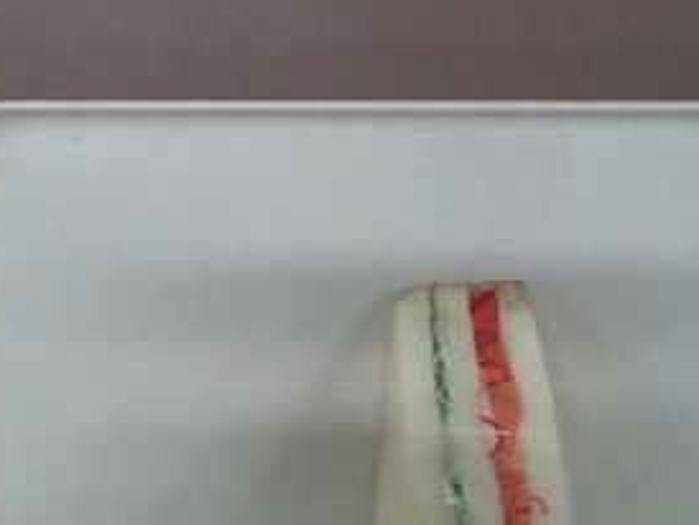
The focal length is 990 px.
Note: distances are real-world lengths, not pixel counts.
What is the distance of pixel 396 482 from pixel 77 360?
0.405 ft

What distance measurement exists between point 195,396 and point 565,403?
0.451 feet

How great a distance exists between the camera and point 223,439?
369mm

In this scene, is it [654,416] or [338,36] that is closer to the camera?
[338,36]

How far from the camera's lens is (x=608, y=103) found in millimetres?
356

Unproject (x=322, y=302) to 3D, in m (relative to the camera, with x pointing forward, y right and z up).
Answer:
(0.363, -0.010, -0.014)

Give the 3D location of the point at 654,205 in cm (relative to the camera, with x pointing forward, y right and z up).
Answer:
(36.5, 11.0, 2.1)

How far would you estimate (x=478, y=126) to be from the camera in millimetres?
356

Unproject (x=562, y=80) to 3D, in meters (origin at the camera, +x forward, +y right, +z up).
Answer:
(0.357, 0.076, 0.066)

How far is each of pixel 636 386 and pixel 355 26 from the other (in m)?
0.168

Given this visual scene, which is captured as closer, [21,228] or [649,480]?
[21,228]

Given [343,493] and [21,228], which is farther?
[343,493]

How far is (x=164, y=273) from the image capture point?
1.172ft

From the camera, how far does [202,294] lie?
1.179 ft

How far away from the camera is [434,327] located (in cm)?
35.8

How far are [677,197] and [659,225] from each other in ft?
0.039

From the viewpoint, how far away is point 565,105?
1.166 ft

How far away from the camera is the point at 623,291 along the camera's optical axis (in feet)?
1.212

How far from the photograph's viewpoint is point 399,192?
0.358 m

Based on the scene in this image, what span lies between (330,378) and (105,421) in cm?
8.5

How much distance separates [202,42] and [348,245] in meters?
0.090
